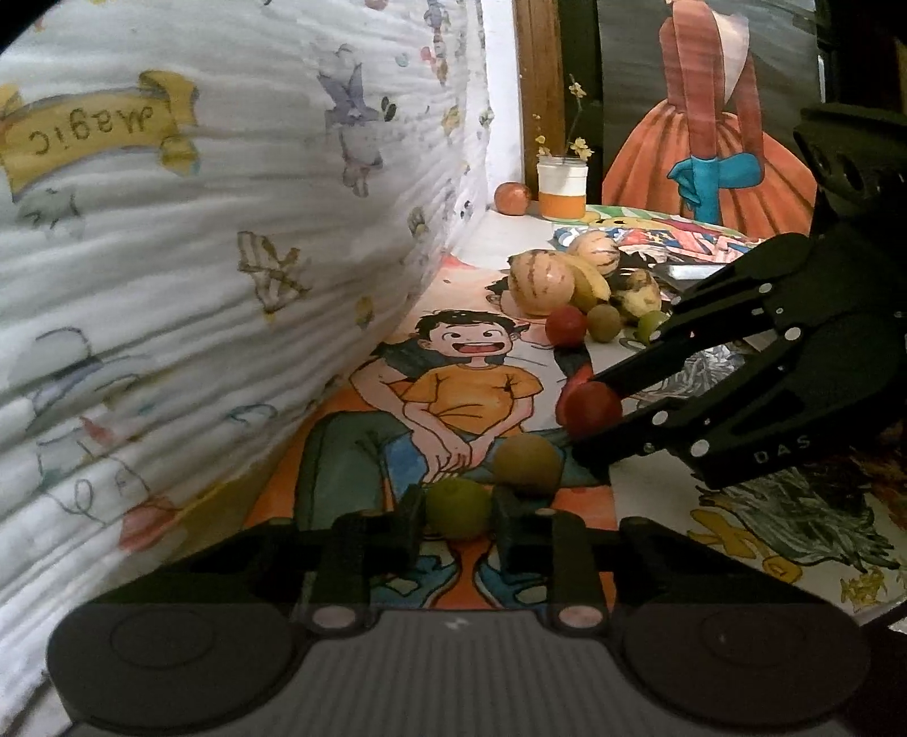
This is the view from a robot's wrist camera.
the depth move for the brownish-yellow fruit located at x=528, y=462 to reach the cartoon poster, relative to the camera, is farther
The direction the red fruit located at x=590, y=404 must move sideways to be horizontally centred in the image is left.
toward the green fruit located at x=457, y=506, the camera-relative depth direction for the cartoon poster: closer
